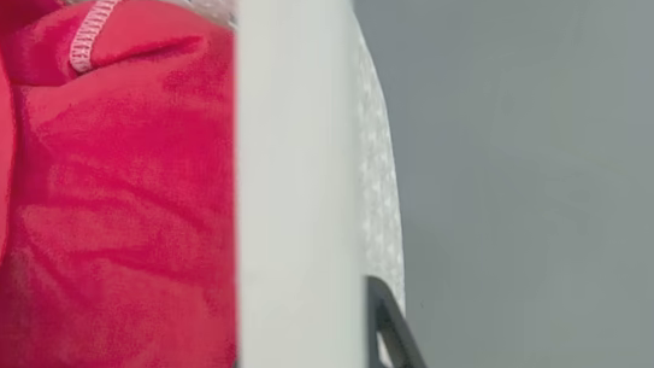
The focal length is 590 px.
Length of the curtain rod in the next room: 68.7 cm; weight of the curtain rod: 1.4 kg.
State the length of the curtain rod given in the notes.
The curtain rod is 68.7 cm long.

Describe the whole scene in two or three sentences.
Wrinkled red fabric with a pale stitched seam near the top fills the left side of the view. A blurry white vertical bar runs down the middle, with a whitish textured edge and a dark, angled part showing just to its right. The right side is a plain grey surface.

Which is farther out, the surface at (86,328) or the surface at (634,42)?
the surface at (634,42)

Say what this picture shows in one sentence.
The picture shows a close-up of creased red cloth on the left, an out-of-focus white bar in the middle and an empty grey surface on the right.

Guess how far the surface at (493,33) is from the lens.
8.0 in

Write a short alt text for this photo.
Red fabric lies beside a blurry white vertical bar, with a plain grey surface on the right.

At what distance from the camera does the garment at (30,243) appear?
6.4 in

